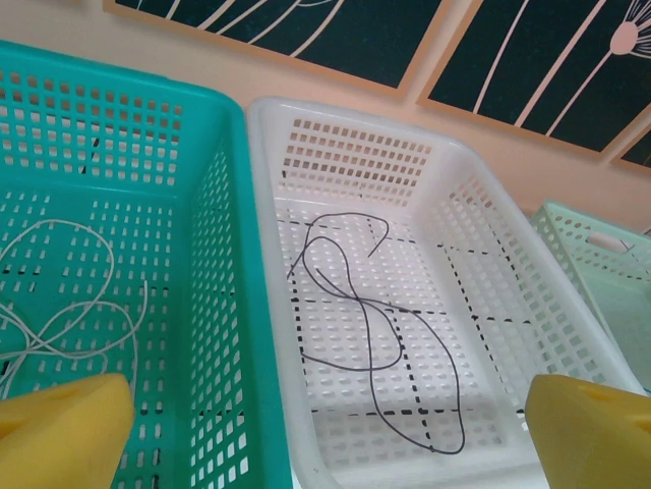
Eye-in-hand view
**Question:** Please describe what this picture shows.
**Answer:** Plastic baskets with perforated sides stand side by side, with thin cables lying in two of them, while yellow gripper fingers appear at the lower edges.

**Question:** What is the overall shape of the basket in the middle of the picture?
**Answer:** Rectangular with rounded corners

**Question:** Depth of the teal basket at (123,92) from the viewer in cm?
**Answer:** 32.5 centimetres

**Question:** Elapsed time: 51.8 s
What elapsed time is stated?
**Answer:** The stated elapsed time is 51.8 s.

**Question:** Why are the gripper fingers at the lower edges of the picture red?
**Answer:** The gripper fingers are yellow, not red.

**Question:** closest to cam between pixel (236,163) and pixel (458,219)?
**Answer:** pixel (236,163)

